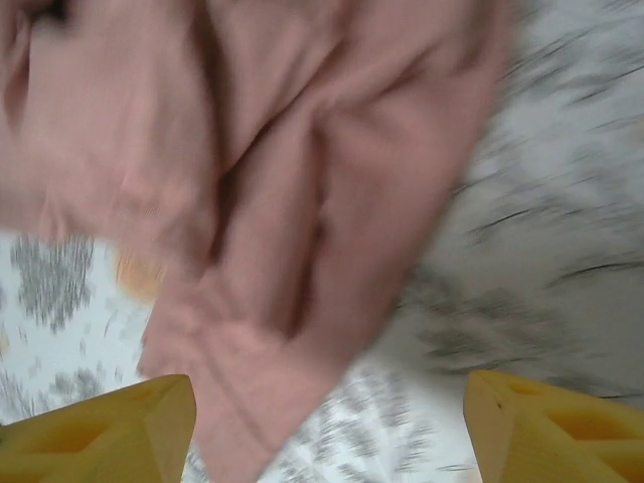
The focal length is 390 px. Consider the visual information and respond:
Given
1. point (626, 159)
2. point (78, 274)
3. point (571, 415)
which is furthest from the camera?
point (78, 274)

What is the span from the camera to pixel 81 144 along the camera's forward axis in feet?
0.419

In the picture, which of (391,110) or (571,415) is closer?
(571,415)

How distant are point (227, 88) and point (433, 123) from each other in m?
0.075

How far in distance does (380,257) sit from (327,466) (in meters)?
0.083

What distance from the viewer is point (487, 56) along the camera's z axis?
0.471ft

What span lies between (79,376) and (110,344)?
0.024 m

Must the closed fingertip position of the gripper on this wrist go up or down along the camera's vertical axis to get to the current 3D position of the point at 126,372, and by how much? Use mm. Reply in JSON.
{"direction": "down", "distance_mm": 25}

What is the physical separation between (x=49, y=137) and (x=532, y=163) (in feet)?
0.548

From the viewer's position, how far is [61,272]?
0.640 ft

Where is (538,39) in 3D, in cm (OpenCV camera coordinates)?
(7.7, -7.3, 14.0)

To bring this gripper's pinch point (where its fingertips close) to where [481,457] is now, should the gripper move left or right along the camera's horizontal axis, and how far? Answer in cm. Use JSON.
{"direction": "right", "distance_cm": 3.4}

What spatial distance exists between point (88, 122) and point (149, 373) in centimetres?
10.8

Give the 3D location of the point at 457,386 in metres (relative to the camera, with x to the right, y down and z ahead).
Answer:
(0.047, 0.052, 0.139)

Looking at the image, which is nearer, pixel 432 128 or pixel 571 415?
pixel 571 415

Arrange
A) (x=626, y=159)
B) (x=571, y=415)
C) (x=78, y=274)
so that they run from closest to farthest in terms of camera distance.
(x=571, y=415) → (x=626, y=159) → (x=78, y=274)

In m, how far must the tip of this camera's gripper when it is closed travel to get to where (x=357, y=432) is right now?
0.067

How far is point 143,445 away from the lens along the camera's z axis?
0.070 meters

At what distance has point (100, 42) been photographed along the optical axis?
118mm

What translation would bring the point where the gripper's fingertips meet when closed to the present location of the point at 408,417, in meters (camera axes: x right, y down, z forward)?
(0.029, 0.029, 0.050)

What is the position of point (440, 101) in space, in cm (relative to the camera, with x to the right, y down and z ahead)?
(4.3, -5.3, 14.7)

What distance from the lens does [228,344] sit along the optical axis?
0.540 feet

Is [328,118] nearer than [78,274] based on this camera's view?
Yes

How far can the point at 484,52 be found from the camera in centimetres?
14.3

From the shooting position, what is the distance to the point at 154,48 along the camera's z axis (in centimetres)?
11.4

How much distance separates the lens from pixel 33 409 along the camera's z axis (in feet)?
0.637
